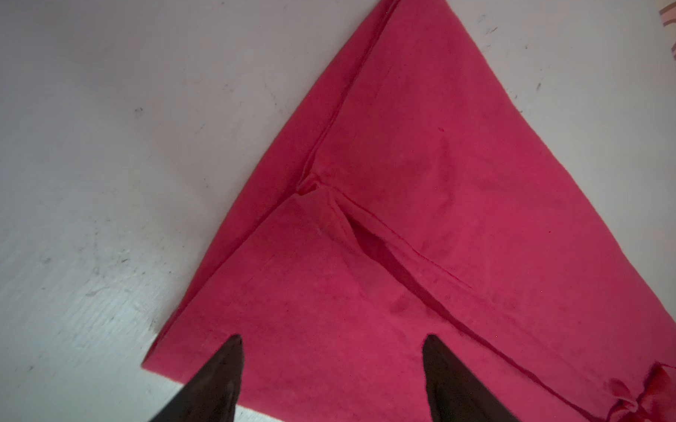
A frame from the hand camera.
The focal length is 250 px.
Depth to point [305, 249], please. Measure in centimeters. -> 13.8 cm or so.
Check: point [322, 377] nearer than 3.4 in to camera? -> No.
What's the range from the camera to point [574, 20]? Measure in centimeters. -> 20.2 cm.
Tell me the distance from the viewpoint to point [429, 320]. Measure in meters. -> Somewhere near 0.173 m.
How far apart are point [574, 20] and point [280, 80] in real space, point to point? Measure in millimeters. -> The distance is about 242 mm.
